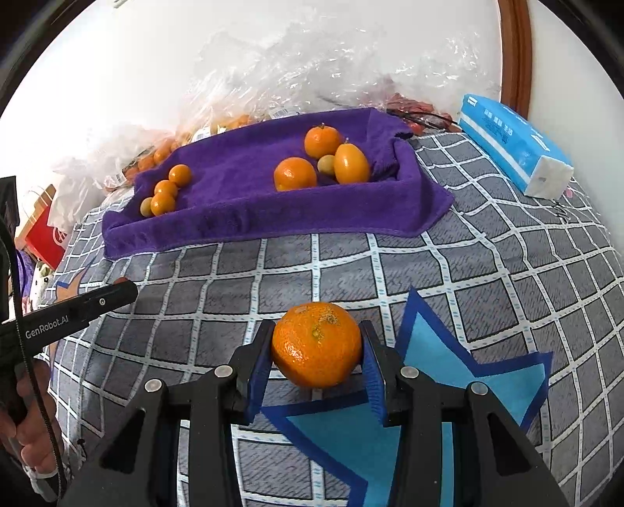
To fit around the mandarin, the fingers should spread 0.039 m.
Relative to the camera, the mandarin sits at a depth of 0.093 m.
